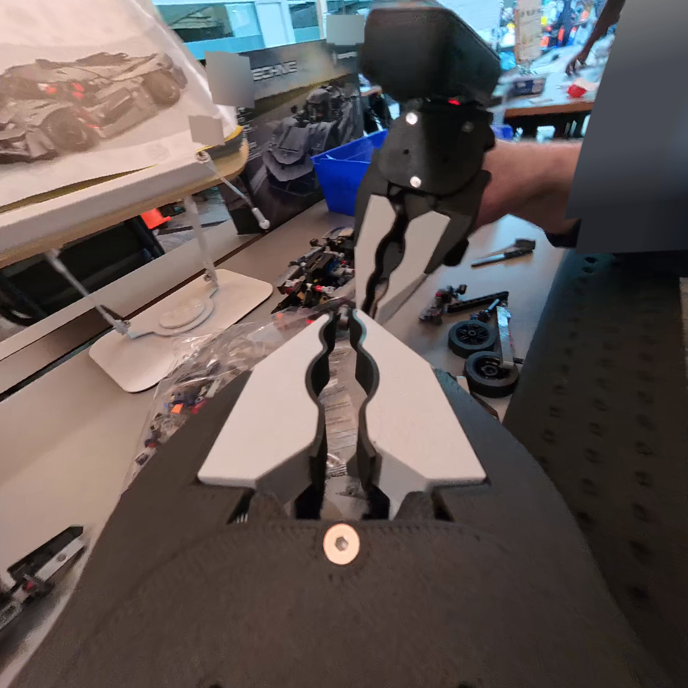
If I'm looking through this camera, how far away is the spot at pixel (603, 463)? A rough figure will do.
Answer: Somewhere near 0.18 metres.
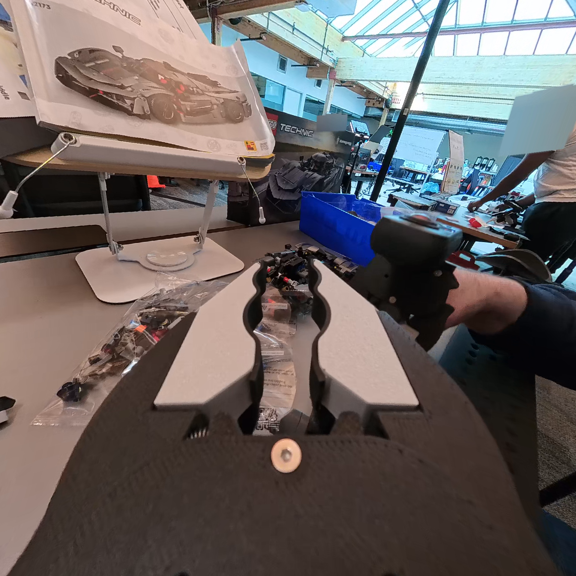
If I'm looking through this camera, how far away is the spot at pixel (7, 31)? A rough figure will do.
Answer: Somewhere near 0.24 metres.
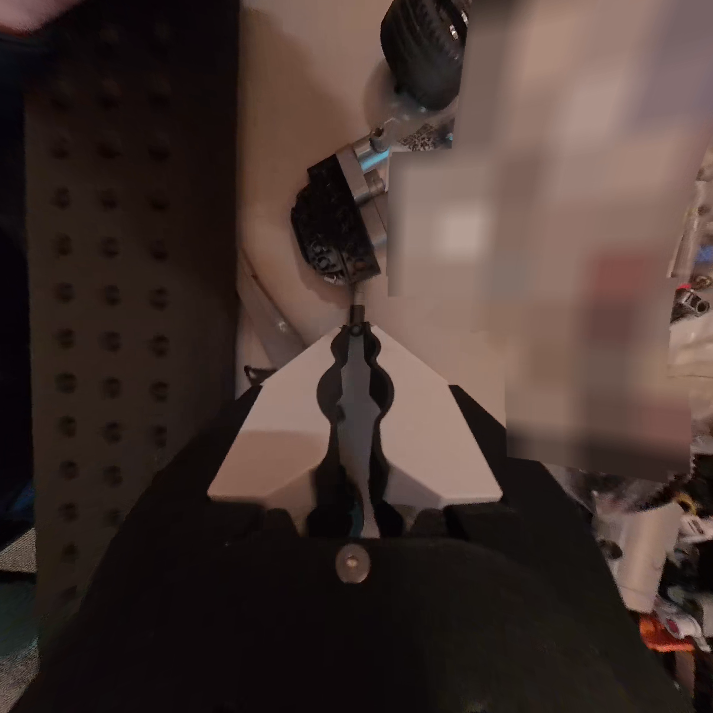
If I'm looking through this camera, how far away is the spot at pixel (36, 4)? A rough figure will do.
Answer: Somewhere near 0.12 metres.
